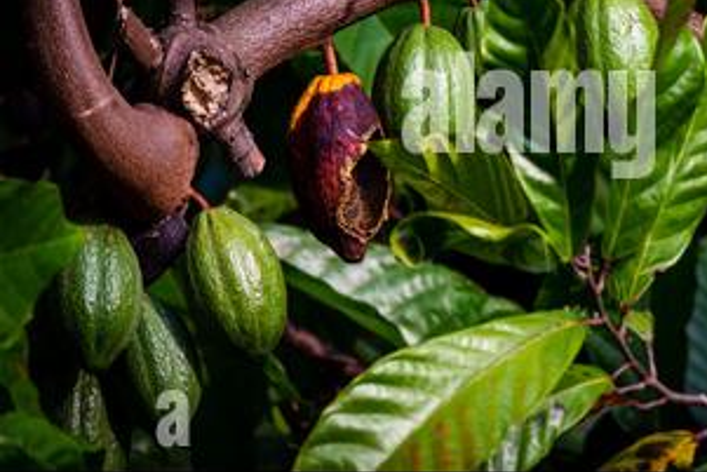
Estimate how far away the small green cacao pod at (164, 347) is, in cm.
234.9
